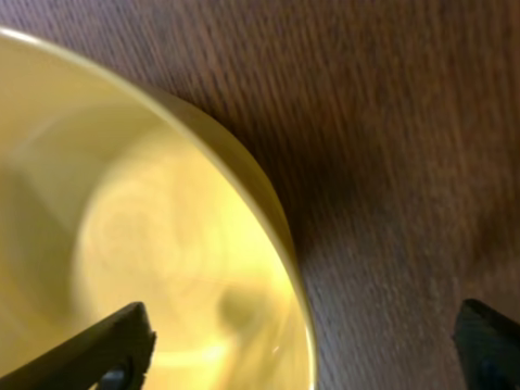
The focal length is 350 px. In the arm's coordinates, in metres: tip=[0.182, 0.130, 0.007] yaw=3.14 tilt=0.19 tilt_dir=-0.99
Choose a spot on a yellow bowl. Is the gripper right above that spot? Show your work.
Yellow bowl: at (122, 211)
Where the gripper would land: (310, 283)
Error right in the picture ≈ -0.060 m
Error up in the picture ≈ 0.022 m
Picture right, in the arm's axes = (cos(yaw), sin(yaw)) = (cos(3.14), sin(3.14)) = (-1.000, 0.002)
Picture up, in the arm's axes = (-sin(yaw), cos(yaw)) = (-0.002, -1.000)
Move = error right · picture right + error up · picture up = -0.060 · (-1.000, 0.002) + 0.022 · (-0.002, -1.000) = (0.060, -0.022) m
Goal = tip + move = (0.182, 0.130) + (0.060, -0.022) = (0.242, 0.108) m
Length of the move = √(0.060² + (-0.022)²) = 0.064 m
Lined up (within 0.02 m)? 0.064 ≥ 0.02, so no
